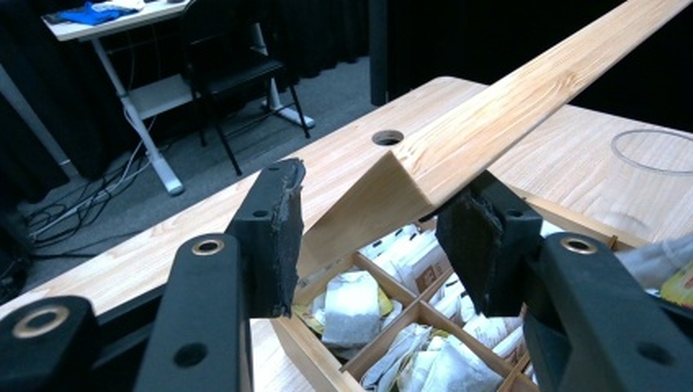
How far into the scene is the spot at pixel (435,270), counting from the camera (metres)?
Approx. 0.274 m.

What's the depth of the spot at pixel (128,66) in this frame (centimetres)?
Approx. 181.9 cm.

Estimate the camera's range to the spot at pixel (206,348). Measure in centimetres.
Approx. 5.1 cm.

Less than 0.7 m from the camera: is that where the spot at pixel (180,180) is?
No.

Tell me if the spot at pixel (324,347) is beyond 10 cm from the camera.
Yes.

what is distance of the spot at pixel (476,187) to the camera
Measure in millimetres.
Approx. 90 mm.

